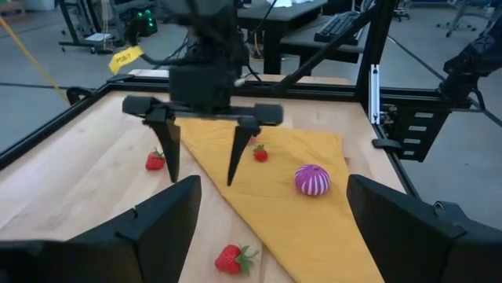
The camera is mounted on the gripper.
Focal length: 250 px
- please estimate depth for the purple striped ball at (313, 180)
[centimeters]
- 39.2 cm
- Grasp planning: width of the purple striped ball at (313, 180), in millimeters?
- 54 mm
